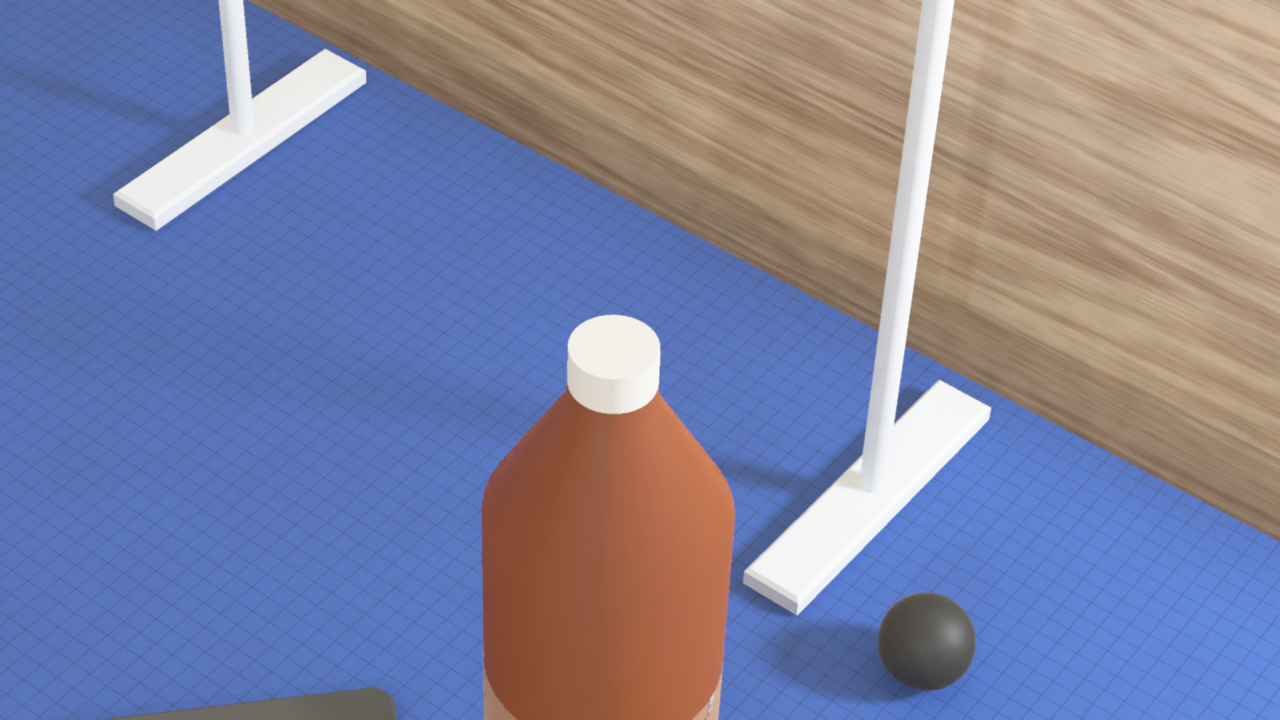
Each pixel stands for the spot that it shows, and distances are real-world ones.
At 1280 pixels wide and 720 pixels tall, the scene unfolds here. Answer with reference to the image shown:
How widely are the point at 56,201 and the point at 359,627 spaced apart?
13.16 inches

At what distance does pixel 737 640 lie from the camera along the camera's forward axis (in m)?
1.17

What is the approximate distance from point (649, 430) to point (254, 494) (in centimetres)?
40.4

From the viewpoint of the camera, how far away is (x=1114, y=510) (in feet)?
4.06

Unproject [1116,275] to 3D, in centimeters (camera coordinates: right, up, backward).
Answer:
(23.9, 4.2, -132.4)

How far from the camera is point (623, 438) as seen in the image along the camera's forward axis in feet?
2.84

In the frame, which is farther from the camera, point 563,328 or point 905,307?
point 563,328

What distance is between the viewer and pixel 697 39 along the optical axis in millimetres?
1419

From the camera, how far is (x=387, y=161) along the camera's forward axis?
140.3 cm

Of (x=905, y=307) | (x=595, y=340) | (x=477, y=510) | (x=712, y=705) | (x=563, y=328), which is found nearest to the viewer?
(x=595, y=340)

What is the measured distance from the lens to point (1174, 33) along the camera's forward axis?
1.22 meters

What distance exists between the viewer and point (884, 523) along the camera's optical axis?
122.2 centimetres

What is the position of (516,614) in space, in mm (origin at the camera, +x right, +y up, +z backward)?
(-42, -87, -904)

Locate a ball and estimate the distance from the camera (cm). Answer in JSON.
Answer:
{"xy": [926, 641], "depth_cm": 112.9}

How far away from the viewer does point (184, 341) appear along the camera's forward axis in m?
1.30

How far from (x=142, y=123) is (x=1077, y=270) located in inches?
19.80

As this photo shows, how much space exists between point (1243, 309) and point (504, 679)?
19.94 inches

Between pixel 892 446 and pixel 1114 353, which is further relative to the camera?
pixel 1114 353
